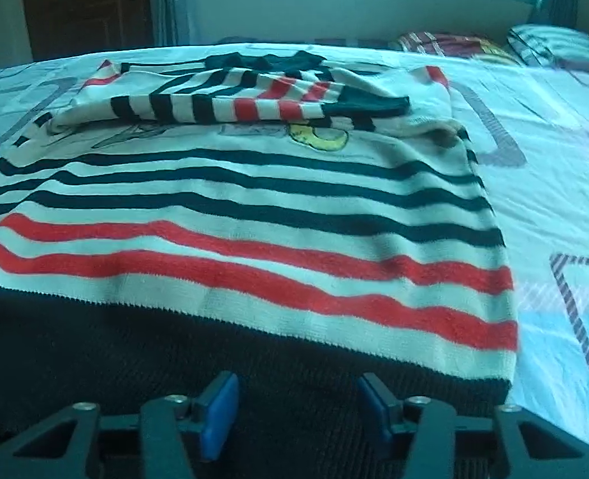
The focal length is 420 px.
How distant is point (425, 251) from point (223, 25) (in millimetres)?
2041

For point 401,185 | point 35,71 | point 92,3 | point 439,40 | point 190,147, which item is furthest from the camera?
point 92,3

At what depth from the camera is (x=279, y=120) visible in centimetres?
37.8

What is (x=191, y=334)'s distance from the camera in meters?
0.189

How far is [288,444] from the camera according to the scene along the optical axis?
0.489 ft

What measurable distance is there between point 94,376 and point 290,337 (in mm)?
94

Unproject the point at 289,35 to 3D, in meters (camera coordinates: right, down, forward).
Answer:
(-0.029, -1.026, 1.916)

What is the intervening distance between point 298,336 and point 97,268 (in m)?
0.123

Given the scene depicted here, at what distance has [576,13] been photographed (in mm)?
1544

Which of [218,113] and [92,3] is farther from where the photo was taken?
[92,3]

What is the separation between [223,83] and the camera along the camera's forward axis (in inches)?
17.23

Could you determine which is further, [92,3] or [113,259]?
[92,3]

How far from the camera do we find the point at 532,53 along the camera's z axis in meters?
1.414

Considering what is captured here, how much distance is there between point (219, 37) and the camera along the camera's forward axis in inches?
76.50

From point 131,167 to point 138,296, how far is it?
150mm

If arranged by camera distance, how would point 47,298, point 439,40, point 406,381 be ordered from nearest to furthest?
point 406,381 < point 47,298 < point 439,40

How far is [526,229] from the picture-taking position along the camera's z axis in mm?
264

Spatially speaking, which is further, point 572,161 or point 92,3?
point 92,3

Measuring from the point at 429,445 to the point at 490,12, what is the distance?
88.55 inches

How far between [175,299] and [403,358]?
113 mm

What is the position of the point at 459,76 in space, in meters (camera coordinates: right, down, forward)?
(0.238, -0.244, 0.547)

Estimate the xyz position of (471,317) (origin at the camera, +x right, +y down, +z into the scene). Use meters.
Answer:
(0.089, 0.038, 0.196)

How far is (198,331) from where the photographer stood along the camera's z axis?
7.46 inches
